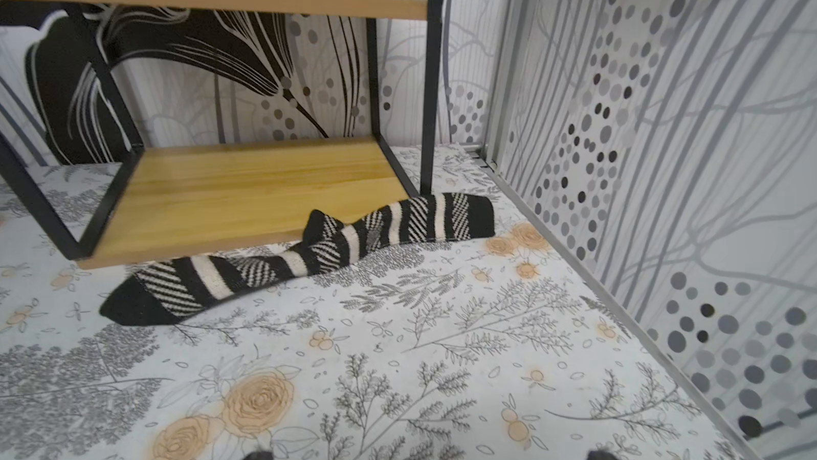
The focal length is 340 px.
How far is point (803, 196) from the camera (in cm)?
22.1
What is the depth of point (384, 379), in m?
0.227
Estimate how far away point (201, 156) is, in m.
0.400
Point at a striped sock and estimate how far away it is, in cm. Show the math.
Location: (305, 260)
Edges: (100, 307), (490, 199)
Size in pixels = sqrt((490 - 100)^2 + (307 - 199)^2) = 405 px
True size: about 31.9 cm
Distance = focal length * true size / size in pixels = 340 * 31.9 / 405 = 26.8 cm
